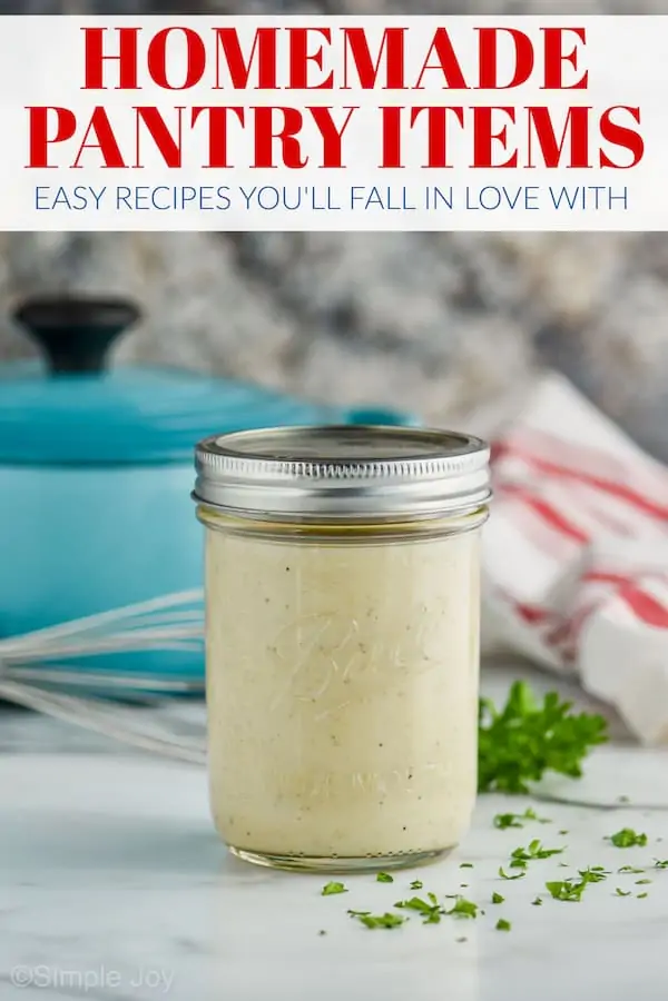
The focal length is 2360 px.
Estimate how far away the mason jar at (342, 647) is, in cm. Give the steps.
Edges: (342, 426), (342, 871)
Real size ≈ 12.8 cm
Apparent size = 871 - 426 = 445 px
Depth = focal length × real size / apparent size = 2360 × 12.8 / 445 = 67.9 cm
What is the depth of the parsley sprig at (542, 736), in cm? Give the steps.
Edges: (478, 736), (607, 736)
Real size ≈ 4.4 cm
Apparent size = 607 - 478 = 129 px
Depth = focal length × real size / apparent size = 2360 × 4.4 / 129 = 80.5 cm
